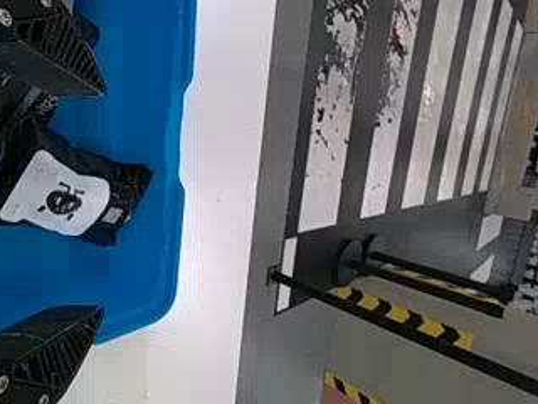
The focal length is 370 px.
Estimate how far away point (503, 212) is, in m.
5.729
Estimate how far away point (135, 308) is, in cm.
30.6
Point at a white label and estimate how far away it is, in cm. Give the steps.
Position in the image: (58, 199)
Edges: (16, 181), (95, 220)
Apparent span = √((95 − 16)² + (220 − 181)²) = 88 px
True span ≈ 6.1 cm
Depth = focal length × true span / apparent span = 370 × 6.1 / 88 = 25.6 cm
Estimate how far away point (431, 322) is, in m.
2.097
